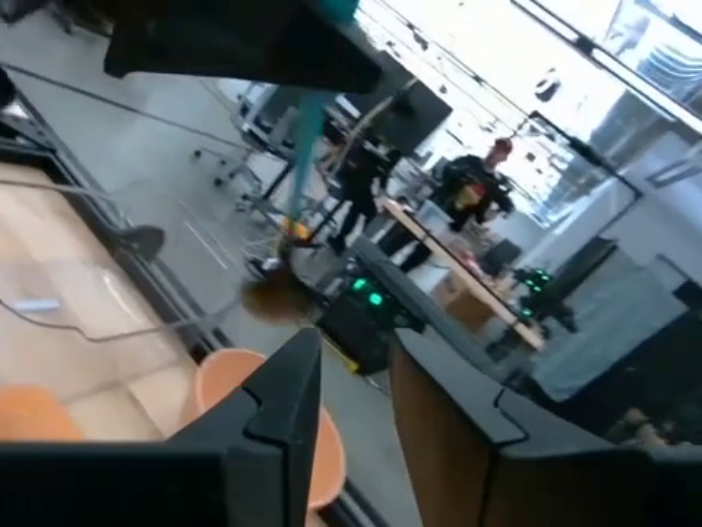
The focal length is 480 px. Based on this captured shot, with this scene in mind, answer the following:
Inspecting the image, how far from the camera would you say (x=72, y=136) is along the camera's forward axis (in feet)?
8.86

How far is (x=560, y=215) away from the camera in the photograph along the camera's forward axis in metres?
3.84

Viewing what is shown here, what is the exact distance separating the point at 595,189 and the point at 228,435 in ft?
13.71

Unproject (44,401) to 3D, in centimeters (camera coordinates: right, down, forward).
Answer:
(-18.8, 8.5, 27.6)

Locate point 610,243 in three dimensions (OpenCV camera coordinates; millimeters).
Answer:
(2073, -158, 4005)

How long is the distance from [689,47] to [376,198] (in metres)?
2.20

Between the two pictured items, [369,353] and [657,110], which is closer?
[369,353]

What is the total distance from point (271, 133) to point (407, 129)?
3.572ft

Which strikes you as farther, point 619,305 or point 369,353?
point 619,305

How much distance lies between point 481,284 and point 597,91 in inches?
79.92

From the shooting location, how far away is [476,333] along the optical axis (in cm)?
332.4

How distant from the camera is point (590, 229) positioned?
12.283 feet

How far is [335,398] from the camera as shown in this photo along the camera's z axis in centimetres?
252.2

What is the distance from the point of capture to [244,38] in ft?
0.44

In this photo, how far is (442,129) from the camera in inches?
129.24

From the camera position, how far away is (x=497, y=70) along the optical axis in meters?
3.96

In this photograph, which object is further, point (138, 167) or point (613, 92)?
point (613, 92)
